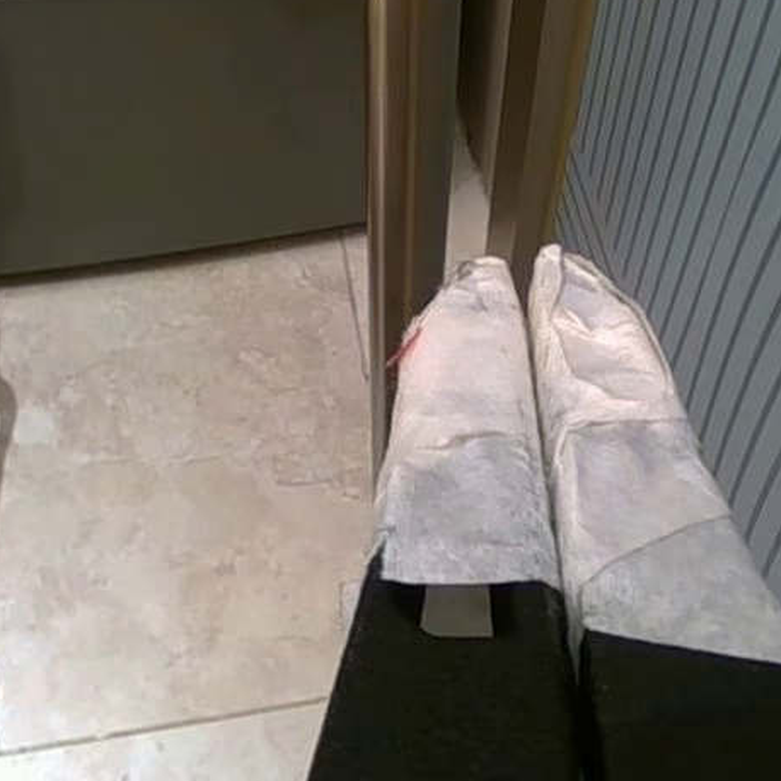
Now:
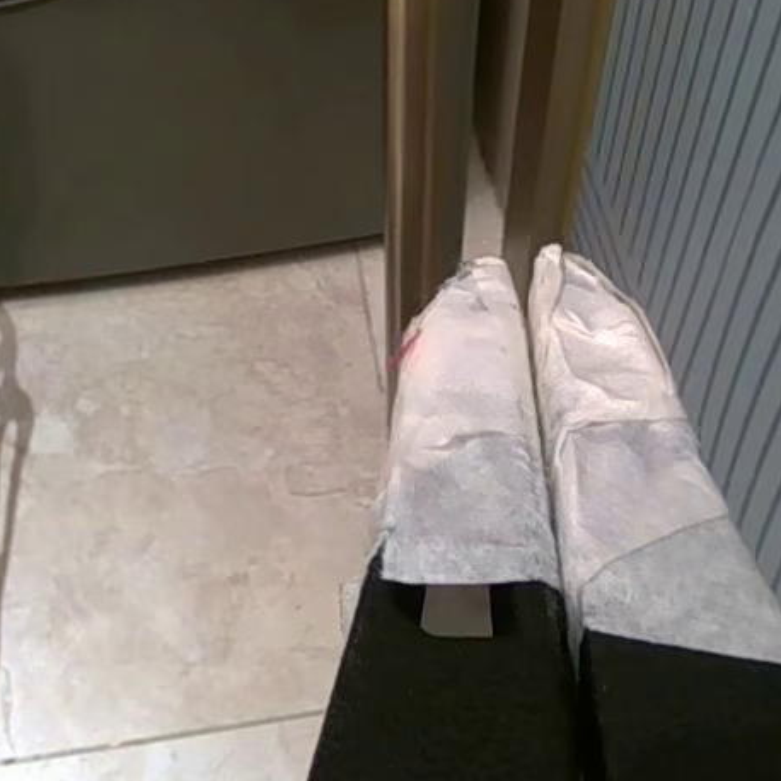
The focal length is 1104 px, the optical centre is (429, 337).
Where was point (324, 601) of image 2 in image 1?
[311, 591]
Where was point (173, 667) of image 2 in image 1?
[159, 658]
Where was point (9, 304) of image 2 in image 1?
out of view
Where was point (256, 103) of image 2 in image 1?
[240, 90]
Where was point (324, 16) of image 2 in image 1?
[308, 2]
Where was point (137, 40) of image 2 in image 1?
[119, 27]
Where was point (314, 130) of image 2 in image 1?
[299, 118]
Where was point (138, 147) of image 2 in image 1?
[121, 135]
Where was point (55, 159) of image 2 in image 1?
[36, 147]
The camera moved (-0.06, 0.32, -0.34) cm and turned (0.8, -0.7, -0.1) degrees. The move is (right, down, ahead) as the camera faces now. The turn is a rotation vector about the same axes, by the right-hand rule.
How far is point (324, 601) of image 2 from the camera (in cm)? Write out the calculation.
Same point in image 1: (311, 591)
Lens distortion: small
Corrected for the turn = (311, 591) rotated by (-0.8, 0.7, 0.1) degrees = (324, 607)
Disparity in y = 607 - 601 = 6 px, too small to triangulate
Depth ≈ 76.7 cm
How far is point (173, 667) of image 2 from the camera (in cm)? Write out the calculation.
Same point in image 1: (159, 658)
Lens distortion: small
Corrected for the turn = (159, 658) rotated by (-0.8, 0.7, 0.1) degrees = (172, 673)
Disparity in y = 673 - 667 = 6 px, too small to triangulate
Depth ≈ 73.5 cm
